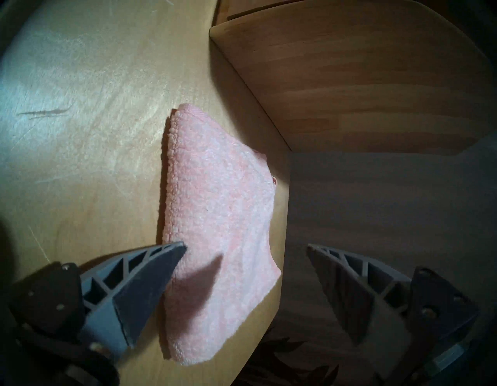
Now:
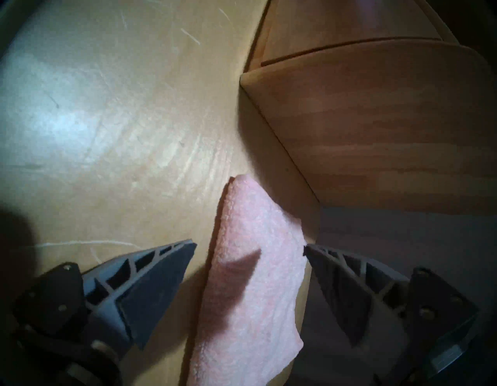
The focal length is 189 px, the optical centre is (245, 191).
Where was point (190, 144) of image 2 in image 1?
[173, 91]
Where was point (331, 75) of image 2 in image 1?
[289, 26]
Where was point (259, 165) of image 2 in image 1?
[232, 111]
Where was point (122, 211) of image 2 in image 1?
[129, 147]
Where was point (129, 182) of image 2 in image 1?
[131, 123]
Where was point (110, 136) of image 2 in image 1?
[112, 85]
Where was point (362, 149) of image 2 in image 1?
[323, 92]
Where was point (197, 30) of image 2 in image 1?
out of view
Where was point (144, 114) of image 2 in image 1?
[135, 67]
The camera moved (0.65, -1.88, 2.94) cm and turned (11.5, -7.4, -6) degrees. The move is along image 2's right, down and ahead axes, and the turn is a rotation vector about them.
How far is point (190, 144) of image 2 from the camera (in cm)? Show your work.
Same point in image 1: (173, 91)
Lens distortion: too large to triangulate
Depth by eye ≈ 11.4 cm
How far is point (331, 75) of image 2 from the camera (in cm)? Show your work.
Same point in image 1: (289, 26)
Lens distortion: too large to triangulate
Depth by eye ≈ 12.5 cm
